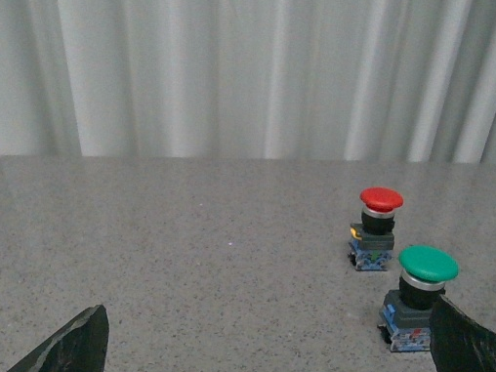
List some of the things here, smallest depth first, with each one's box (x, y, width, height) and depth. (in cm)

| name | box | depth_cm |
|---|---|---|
| bottle with green cap | [379, 245, 80, 106] | 28.3 |
| bottle with red cap | [349, 186, 54, 84] | 37.6 |

